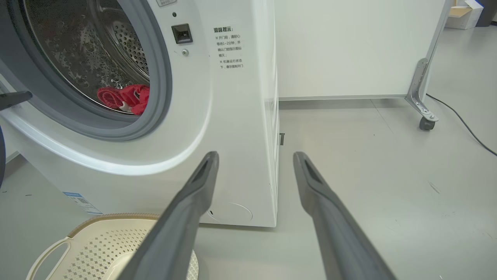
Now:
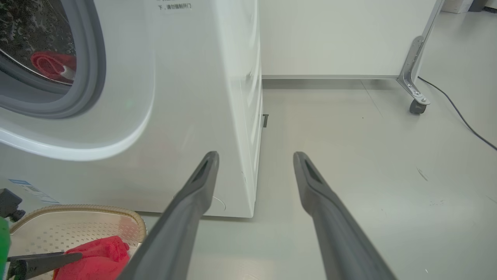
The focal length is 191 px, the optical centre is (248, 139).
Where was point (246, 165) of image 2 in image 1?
[273, 179]
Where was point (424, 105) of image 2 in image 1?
[433, 122]
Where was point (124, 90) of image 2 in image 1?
[181, 119]
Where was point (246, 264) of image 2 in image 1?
[272, 269]
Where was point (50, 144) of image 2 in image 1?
[109, 162]
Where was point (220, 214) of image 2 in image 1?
[247, 223]
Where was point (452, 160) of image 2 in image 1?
[462, 173]
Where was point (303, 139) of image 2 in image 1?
[319, 155]
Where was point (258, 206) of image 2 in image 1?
[280, 217]
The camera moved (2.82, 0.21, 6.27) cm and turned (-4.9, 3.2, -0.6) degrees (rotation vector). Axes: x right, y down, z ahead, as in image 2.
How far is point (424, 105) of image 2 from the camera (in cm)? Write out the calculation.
In image 1: (433, 122)
Lens distortion: too large to triangulate
Depth by eye ≈ 61.7 cm
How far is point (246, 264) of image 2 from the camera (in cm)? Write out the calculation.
In image 1: (272, 269)
Lens distortion: small
Corrected for the turn = (272, 269) rotated by (4.9, -3.2, 0.6) degrees = (259, 246)
Shift in y = 246 − 264 = -18 px
Pixels from centre = 246 − 139 = 107 px
Depth = (focal length × move down − pixels from centre × move ahead) ÷ shift = (191 × 0.21 − 107 × 6.27) ÷ (-18) = (40.11 − 670.89) ÷ (-18) = -630.78 ÷ (-18) = 35.0 cm
